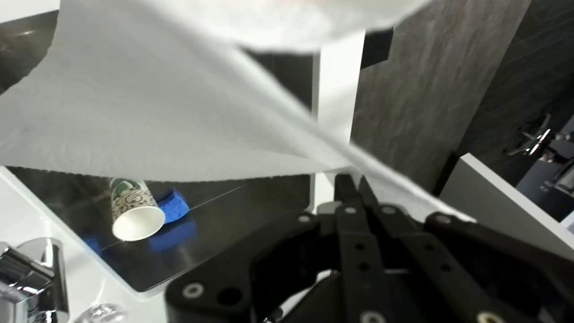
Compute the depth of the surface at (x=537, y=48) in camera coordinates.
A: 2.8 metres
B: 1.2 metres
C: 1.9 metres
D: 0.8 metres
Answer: A
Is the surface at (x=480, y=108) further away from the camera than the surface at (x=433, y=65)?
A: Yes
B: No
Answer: A
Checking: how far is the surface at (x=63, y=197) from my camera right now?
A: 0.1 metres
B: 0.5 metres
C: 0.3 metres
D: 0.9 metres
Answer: B
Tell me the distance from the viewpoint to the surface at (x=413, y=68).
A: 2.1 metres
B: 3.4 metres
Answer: A
